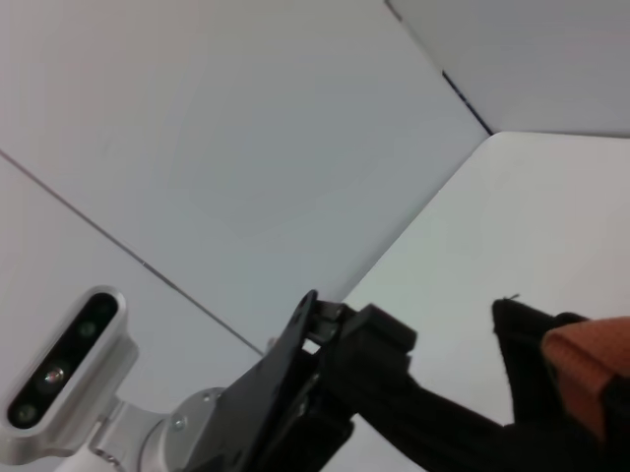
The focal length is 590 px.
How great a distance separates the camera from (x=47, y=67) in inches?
22.65

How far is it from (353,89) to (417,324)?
28.3 cm

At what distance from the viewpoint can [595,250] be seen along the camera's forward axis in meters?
0.486

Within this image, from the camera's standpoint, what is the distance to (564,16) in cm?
49.1

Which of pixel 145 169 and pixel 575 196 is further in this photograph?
pixel 145 169

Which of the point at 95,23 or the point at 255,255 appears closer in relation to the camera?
the point at 95,23

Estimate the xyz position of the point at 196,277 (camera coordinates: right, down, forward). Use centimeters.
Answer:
(-14.2, 4.5, 67.4)

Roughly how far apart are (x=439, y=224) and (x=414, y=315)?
0.434ft

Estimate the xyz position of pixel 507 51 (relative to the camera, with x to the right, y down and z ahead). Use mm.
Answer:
(181, -182, 588)

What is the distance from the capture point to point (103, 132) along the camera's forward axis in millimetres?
605

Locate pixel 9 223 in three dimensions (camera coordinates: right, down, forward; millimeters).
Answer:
(-308, -14, 593)

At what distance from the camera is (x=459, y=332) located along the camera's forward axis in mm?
532

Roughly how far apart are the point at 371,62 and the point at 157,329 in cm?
39.0

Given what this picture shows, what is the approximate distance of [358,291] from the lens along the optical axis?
2.329 feet

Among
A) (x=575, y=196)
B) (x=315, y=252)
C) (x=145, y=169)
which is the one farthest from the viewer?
(x=315, y=252)

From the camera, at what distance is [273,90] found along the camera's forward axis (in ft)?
2.154

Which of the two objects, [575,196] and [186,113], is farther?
[186,113]

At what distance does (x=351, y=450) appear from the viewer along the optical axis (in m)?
0.570

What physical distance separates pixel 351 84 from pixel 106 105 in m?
0.268

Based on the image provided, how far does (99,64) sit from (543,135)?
46.7 centimetres

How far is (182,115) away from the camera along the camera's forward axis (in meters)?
0.628

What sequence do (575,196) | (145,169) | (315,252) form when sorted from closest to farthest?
(575,196) < (145,169) < (315,252)

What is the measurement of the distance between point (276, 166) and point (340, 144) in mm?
82
